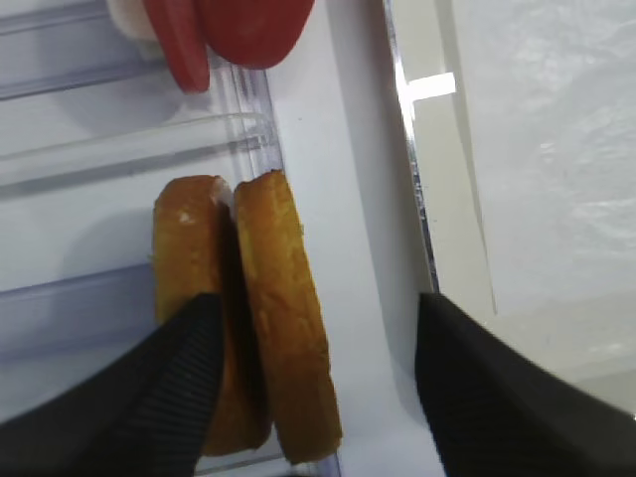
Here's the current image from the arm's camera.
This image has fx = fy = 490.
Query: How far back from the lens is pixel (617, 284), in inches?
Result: 9 inches
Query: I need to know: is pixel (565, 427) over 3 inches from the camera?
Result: nope
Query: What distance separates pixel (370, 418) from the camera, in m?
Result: 0.24 metres
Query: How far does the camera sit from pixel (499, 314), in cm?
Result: 23 centimetres
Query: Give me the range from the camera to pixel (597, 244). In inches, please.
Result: 9 inches
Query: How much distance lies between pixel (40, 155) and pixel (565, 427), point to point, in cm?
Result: 23 centimetres
